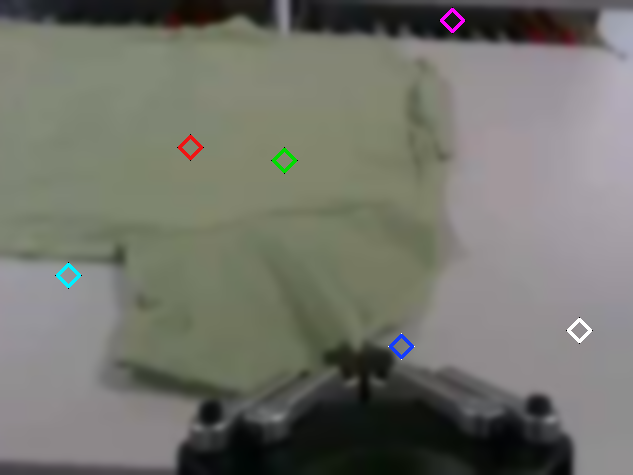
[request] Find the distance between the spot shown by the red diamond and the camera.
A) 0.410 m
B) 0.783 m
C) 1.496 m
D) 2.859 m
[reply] A)
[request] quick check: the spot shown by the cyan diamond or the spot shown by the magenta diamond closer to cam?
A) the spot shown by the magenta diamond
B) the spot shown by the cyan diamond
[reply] B)
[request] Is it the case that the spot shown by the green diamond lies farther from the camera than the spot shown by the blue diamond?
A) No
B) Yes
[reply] B)
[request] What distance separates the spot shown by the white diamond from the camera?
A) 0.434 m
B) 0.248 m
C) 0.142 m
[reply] B)
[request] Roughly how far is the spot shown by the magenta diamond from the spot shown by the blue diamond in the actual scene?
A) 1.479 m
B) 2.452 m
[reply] A)
